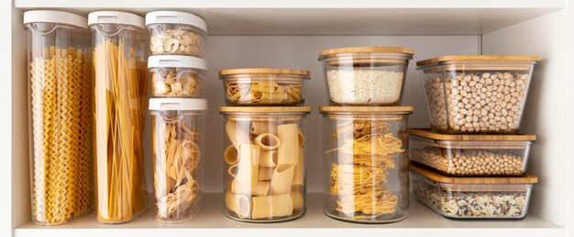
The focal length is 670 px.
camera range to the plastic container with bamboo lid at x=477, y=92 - 97.6 centimetres.
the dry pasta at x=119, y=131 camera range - 94.5 centimetres.
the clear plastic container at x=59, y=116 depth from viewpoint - 93.2 centimetres.
